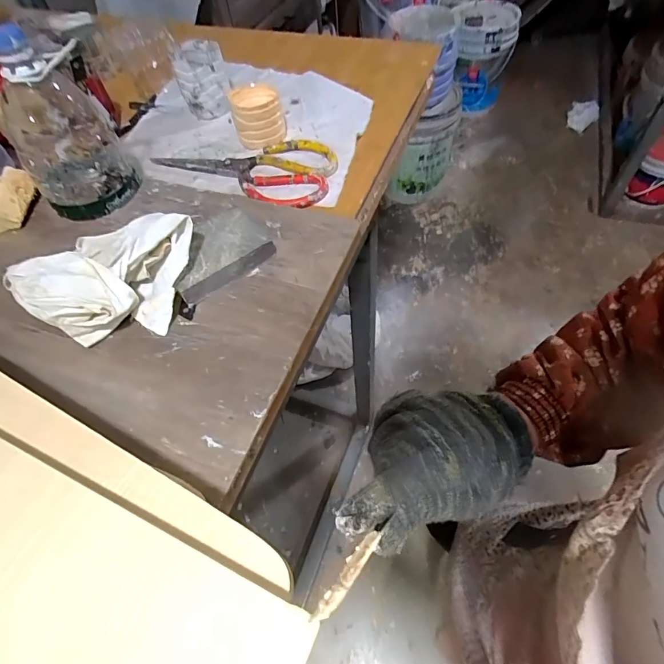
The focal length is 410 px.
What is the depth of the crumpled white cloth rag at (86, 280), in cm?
38.7
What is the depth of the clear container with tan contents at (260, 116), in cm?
53.3
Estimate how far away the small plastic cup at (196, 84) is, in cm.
57.5
